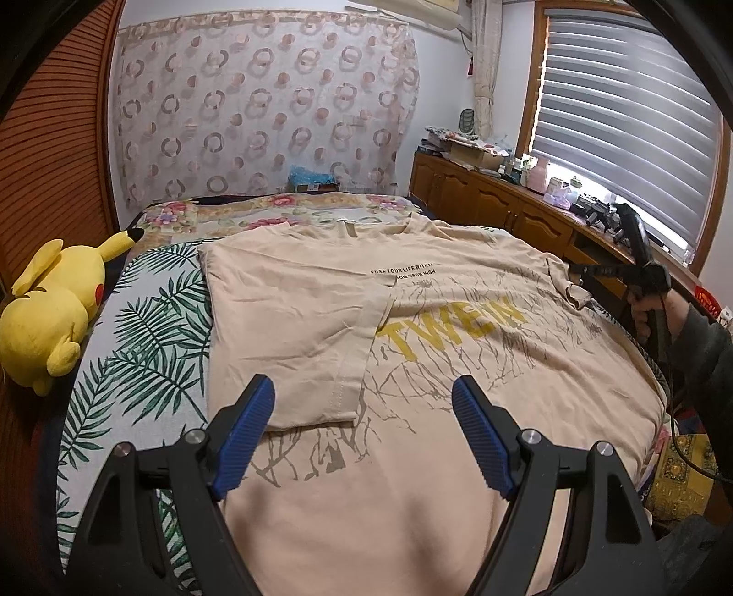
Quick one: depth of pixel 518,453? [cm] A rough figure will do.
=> Somewhere near 7 cm.
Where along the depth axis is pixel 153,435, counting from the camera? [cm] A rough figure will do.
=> Roughly 14 cm from the viewpoint.
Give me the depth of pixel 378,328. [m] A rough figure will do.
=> Pixel 378,328 sits about 0.25 m away.
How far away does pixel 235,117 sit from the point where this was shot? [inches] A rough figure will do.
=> Maybe 57 in.
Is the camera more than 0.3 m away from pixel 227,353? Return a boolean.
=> false
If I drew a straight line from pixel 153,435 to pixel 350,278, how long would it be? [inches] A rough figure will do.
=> It comes to 9 in.
